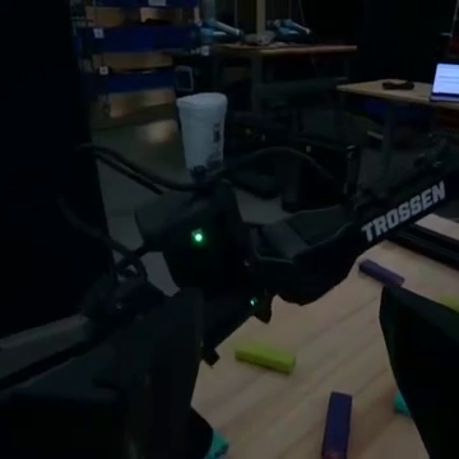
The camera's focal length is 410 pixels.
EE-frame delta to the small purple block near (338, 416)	3 inches right; 11 inches down; 10 inches forward
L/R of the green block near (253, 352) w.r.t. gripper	left
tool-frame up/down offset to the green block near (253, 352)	11 inches down
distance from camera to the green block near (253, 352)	21 inches
